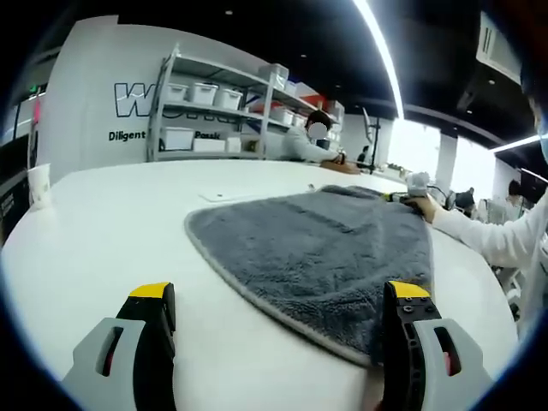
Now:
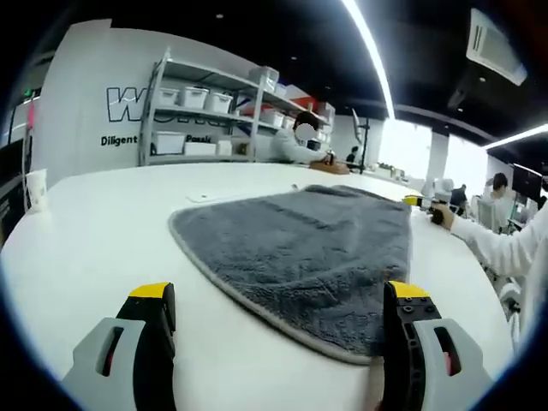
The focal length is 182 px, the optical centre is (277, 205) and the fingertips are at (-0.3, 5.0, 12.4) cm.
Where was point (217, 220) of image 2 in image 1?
[237, 222]
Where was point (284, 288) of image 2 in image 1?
[327, 303]
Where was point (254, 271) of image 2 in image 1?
[289, 283]
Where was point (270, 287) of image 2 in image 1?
[310, 301]
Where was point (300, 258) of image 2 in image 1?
[332, 266]
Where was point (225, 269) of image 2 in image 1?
[256, 280]
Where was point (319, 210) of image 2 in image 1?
[339, 212]
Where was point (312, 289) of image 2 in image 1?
[355, 302]
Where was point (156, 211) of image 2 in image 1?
[169, 211]
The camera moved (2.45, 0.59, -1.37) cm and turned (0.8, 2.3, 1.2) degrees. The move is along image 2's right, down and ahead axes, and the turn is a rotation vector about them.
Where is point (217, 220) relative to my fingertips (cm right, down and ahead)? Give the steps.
Same point in image 1: (237, 222)
Lens distortion: too large to triangulate
Depth by eye ≈ 25.8 cm
Right of the camera ≈ -9.0 cm
Down from the camera ≈ 2.2 cm
Offset = (right, down, depth) - fingertips = (-9.0, 2.2, 25.8) - (-0.3, 5.0, 12.4) = (-8.7, -2.8, 13.4) cm
Between the fingers? no
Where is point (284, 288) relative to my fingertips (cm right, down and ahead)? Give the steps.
Same point in image 1: (327, 303)
Lens distortion: too large to triangulate
Depth by eye ≈ 13.6 cm
Right of the camera ≈ 0.6 cm
Down from the camera ≈ 6.8 cm
Offset = (right, down, depth) - fingertips = (0.6, 6.8, 13.6) - (-0.3, 5.0, 12.4) = (0.9, 1.8, 1.2) cm
Between the fingers? maybe
